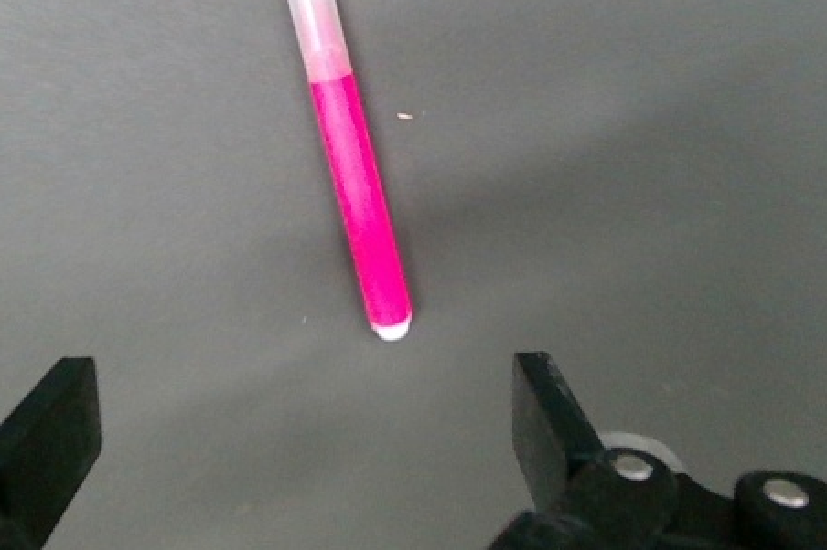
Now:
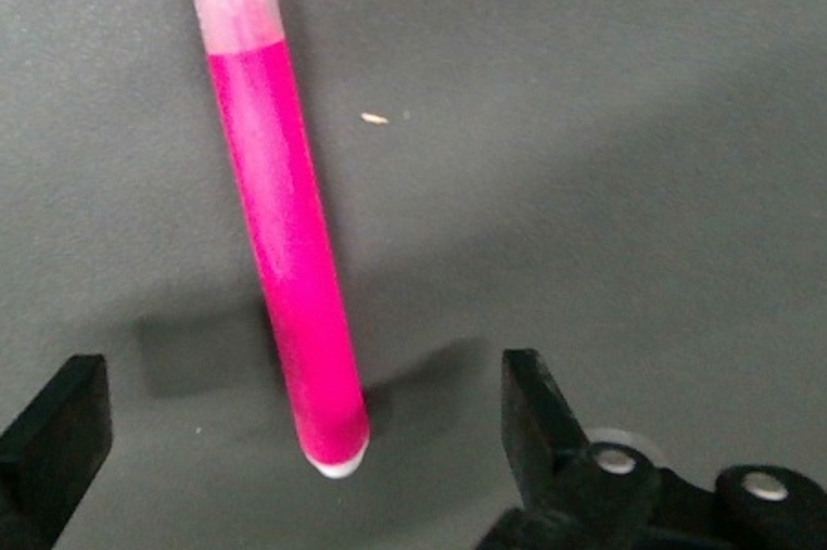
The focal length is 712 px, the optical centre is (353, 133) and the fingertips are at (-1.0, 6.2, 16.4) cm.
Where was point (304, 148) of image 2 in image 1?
[366, 135]
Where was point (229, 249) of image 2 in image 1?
[322, 199]
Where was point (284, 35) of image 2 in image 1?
[352, 70]
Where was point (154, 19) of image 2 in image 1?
[276, 65]
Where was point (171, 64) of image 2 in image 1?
[286, 90]
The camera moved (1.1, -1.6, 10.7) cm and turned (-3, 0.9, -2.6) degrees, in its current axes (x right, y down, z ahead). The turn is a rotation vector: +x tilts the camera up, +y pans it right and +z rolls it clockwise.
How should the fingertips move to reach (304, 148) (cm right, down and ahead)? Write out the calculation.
Same point in image 1: (366, 135)
Lens distortion: small
Corrected for the turn = (366, 135) rotated by (3, -0.9, 2.6) degrees = (356, 98)
Disparity in x = 356 − 304 = 52 px
Pixels from centre = 356 − 353 = 3 px
Depth = (focal length × move right − pixels from centre × move ahead) / disparity = (712 × 1.1 − 3 × 10.7) / 52 = (783.2 − 32.1) / 52 = 751.1 / 52 = 14.4 cm
Right of the camera = (x − centre x) × depth / focal length = (304 − 353) × 14.4 / 712 = -1.0 cm
Down from the camera = (y − centre y) × depth / focal length = (148 − 133) × 14.4 / 712 = 0.3 cm
From the fingertips = (right, down, depth) − fingertips = (-1.0, 0.3, 14.4) − (-1.0, 6.2, 16.4) = (0.0, -5.9, -2.0) cm
Would the fingertips close on that exact spot? no
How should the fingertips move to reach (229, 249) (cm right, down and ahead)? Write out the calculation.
Same point in image 1: (322, 199)
Lens distortion: small
Corrected for the turn = (322, 199) rotated by (3, -0.9, 2.6) degrees = (309, 160)
Disparity in y = 160 − 249 = -89 px
Pixels from centre = 160 − 133 = 27 px
Depth = (focal length × move down − pixels from centre × move ahead) / disparity = (712 × (-1.6) − 27 × 10.7) / (-89) = (-1139.2 − 288.9) / (-89) = -1428.1 / (-89) = 16.0 cm
Right of the camera = (x − centre x) × depth / focal length = (229 − 353) × 16.0 / 712 = -2.8 cm
Down from the camera = (y − centre y) × depth / focal length = (249 − 133) × 16.0 / 712 = 2.6 cm
From the fingertips = (right, down, depth) − fingertips = (-2.8, 2.6, 16.0) − (-1.0, 6.2, 16.4) = (-1.8, -3.6, -0.4) cm
Would the fingertips close on that exact spot? no
